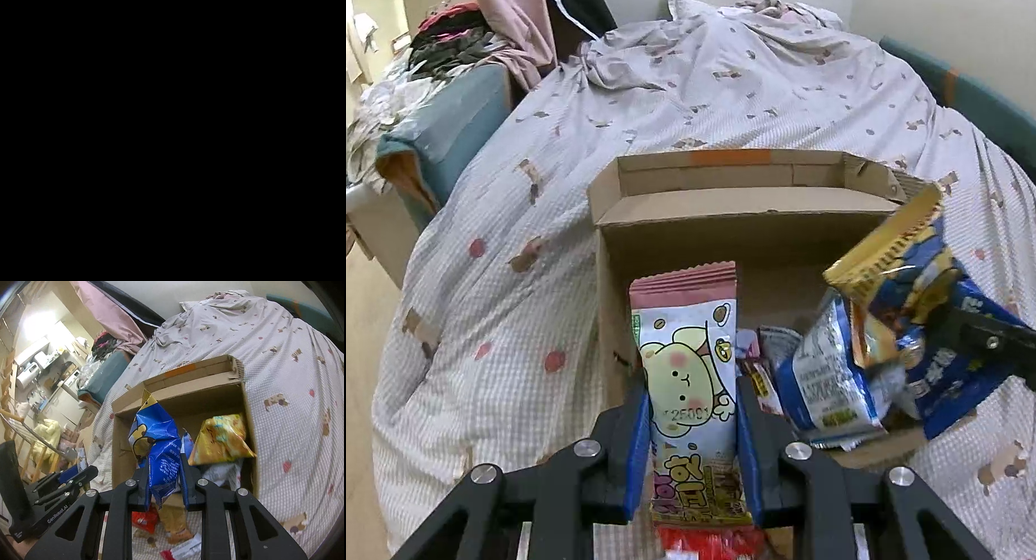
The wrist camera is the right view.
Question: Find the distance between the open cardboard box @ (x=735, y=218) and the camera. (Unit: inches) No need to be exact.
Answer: 9 in, roughly.

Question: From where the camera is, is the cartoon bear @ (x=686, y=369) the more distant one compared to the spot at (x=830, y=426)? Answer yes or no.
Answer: no

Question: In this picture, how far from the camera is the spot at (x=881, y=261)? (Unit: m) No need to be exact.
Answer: 0.14 m from the camera.

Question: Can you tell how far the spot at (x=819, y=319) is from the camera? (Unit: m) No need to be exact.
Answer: Estimated at 0.24 m.

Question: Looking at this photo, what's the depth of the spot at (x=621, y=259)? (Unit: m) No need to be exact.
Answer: It's roughly 0.27 m from the lens.

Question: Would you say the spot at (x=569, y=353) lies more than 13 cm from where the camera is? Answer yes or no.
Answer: yes

